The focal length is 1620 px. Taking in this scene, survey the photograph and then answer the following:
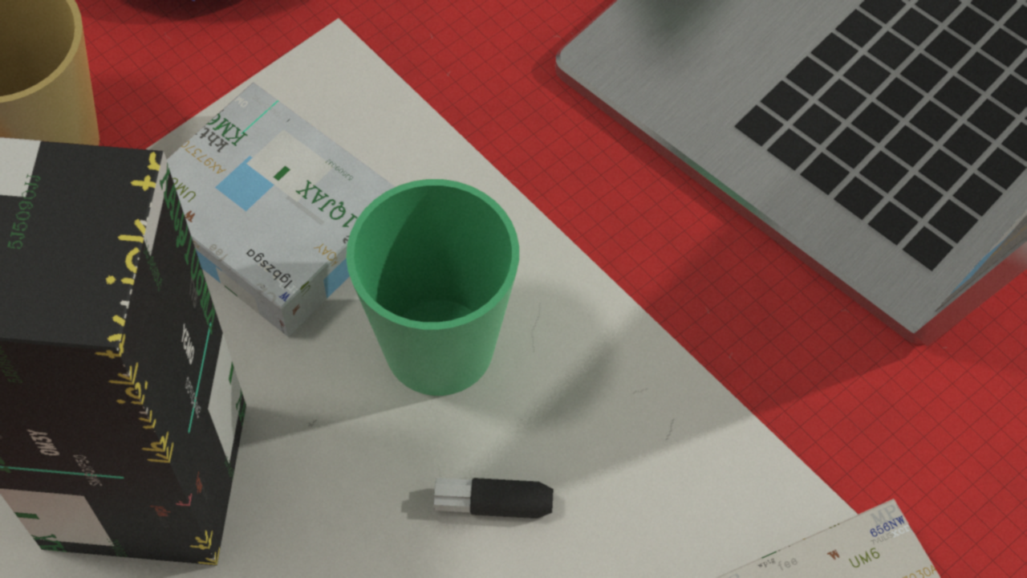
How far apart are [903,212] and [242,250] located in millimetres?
291

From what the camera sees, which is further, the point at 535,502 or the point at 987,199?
the point at 987,199

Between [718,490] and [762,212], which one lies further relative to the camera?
[762,212]

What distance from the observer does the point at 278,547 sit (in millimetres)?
658

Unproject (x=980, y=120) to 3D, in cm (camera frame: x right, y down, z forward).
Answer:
(21.5, -7.8, 74.5)

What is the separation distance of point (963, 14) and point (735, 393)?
22.8 centimetres

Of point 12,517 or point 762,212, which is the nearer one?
point 12,517

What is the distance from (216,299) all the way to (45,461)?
0.520 ft

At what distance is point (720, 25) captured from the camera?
0.771 meters

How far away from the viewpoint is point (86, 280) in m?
0.490

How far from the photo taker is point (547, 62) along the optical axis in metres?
0.774

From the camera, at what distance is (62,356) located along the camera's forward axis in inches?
19.16

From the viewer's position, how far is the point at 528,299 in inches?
28.06

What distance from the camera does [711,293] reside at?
71.6cm

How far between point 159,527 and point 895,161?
1.185ft

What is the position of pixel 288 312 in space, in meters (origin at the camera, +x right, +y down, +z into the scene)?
(-0.095, 0.010, 0.687)

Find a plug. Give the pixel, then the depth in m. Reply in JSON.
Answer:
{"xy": [493, 497], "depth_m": 0.655}

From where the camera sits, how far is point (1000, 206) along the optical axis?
0.724 metres
